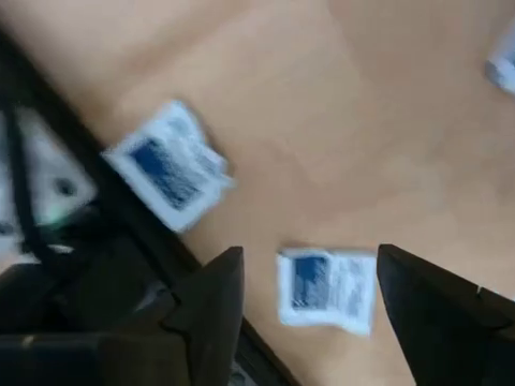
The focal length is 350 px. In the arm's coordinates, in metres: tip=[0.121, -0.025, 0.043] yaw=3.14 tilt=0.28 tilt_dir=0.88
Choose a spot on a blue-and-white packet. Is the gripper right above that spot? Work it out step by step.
Blue-and-white packet: at (327, 278)
Going straight down, the gripper lands at: (321, 180)
Gap right in the picture ≈ 0.007 m
Gap up in the picture ≈ -0.055 m
Picture right, in the arm's axes = (cos(yaw), sin(yaw)) = (cos(3.14), sin(3.14)) = (-1.000, 0.002)
Picture up, in the arm's axes = (-sin(yaw), cos(yaw)) = (-0.002, -1.000)
Move = gap right * picture right + gap up * picture up = 0.007 * (-1.000, 0.002) + (-0.055) * (-0.002, -1.000) = (-0.007, 0.055) m
Target = tip + move = (0.121, -0.025) + (-0.007, 0.055) = (0.114, 0.030) m
Length of the move = sqrt((-0.007)^2 + 0.055^2) = 0.055 m
Lined up (within 0.02 m)? 0.055 >= 0.02, so no
